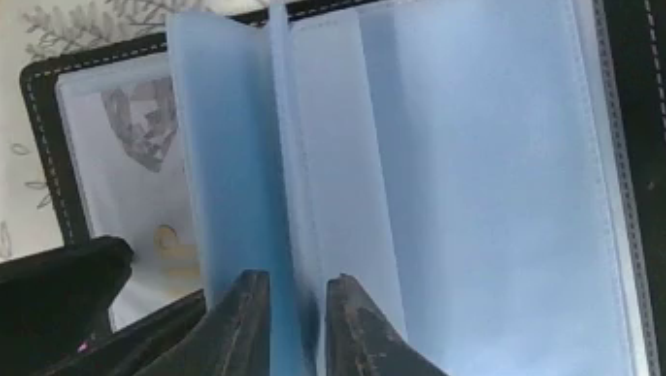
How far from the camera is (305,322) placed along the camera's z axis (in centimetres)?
15.5

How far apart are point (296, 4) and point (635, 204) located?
88mm

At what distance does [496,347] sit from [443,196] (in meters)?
0.035

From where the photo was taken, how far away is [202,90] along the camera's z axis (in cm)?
15.0

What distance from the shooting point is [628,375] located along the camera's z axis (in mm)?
180

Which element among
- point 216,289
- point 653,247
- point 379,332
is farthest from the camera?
point 653,247

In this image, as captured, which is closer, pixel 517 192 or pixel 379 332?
pixel 379 332

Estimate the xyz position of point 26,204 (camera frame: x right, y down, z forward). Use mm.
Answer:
(-88, 5, 237)

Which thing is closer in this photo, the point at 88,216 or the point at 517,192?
the point at 517,192

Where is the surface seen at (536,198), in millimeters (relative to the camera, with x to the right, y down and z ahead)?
(43, 2, 181)

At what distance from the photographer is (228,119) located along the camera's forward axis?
153 mm

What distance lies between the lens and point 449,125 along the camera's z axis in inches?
7.29

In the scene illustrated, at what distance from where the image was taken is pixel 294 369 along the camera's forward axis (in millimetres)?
156

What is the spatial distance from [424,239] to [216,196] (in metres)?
0.057

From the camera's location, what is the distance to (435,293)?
0.618 ft

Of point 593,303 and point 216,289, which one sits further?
point 593,303

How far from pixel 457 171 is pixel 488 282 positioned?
25mm

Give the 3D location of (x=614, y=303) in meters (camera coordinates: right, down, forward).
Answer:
(0.059, 0.024, 0.179)

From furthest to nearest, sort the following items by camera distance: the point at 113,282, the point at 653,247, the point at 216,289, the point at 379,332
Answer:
1. the point at 113,282
2. the point at 653,247
3. the point at 216,289
4. the point at 379,332

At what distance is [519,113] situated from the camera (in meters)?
0.181

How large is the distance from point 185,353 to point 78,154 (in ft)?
0.453

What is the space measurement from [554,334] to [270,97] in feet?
0.264

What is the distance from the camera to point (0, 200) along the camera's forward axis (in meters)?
0.240
